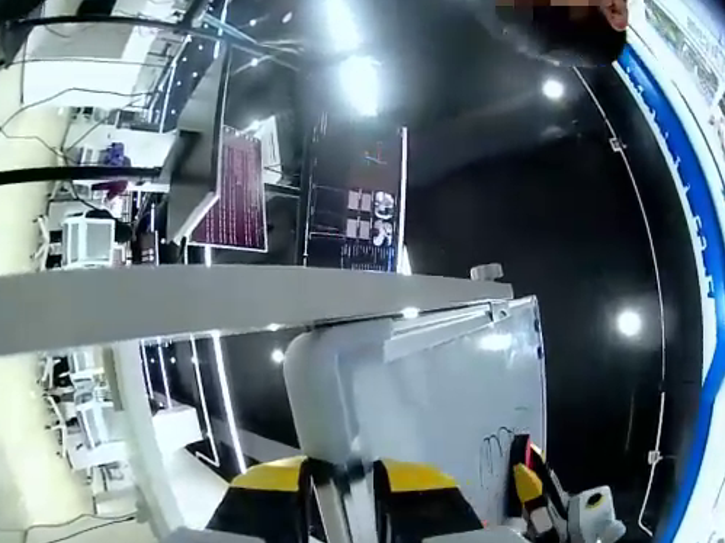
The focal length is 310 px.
- Out of pixel (x=404, y=527) and pixel (x=433, y=147), which is closer in?
- pixel (x=404, y=527)
- Q: distance between pixel (x=404, y=527) and pixel (x=424, y=283)? Measure in m.
- approx. 0.11 m
- Any idea how far pixel (x=304, y=298) is from pixel (x=433, y=147)? Measure in m.
- approx. 2.53 m
- camera to pixel (x=138, y=158) distance pls
Measure in m.
- approx. 2.81 m
- Camera distance of pixel (x=167, y=378)? Measure in m.
- approx. 3.55 m
- How far is pixel (x=424, y=283) from where the picture was taken? Measure in m.
- approx. 0.15 m
